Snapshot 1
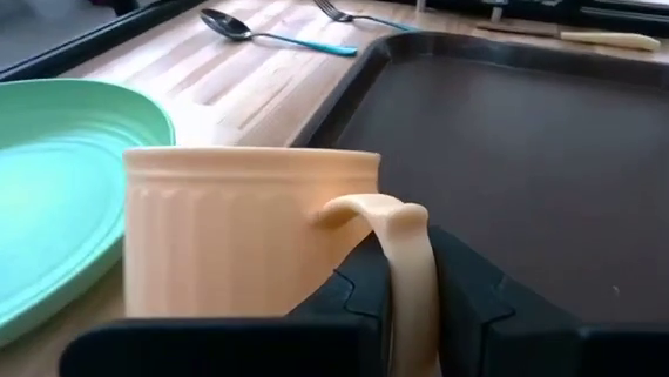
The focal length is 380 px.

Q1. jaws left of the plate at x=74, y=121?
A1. no

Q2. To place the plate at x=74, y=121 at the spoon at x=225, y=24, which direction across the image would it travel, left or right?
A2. right

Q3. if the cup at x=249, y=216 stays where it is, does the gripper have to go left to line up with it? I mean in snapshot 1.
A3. yes

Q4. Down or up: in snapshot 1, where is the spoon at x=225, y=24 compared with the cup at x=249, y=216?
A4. up

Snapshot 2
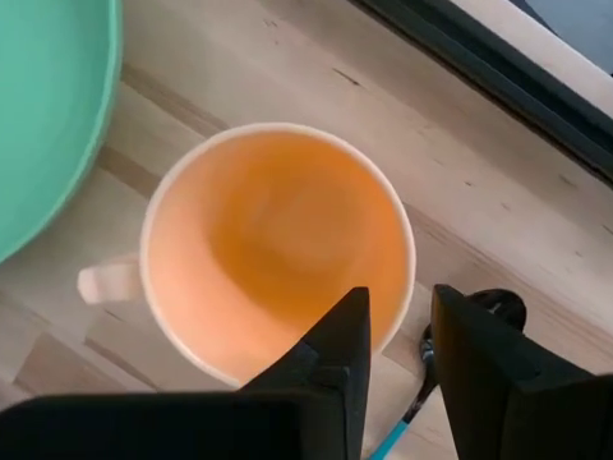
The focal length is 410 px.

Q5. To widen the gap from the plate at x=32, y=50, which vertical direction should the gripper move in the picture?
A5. down

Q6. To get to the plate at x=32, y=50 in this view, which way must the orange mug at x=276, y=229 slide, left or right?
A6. left

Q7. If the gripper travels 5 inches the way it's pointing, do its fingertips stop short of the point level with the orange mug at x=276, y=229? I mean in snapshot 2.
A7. no

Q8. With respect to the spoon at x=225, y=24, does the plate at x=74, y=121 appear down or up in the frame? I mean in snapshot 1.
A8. down

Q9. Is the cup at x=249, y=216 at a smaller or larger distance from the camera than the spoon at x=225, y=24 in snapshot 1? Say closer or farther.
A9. closer

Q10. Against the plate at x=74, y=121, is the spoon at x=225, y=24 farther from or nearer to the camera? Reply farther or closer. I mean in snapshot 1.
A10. farther

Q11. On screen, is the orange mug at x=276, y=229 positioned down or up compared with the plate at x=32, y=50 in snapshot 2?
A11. down

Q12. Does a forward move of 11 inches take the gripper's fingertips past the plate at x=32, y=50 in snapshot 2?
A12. yes

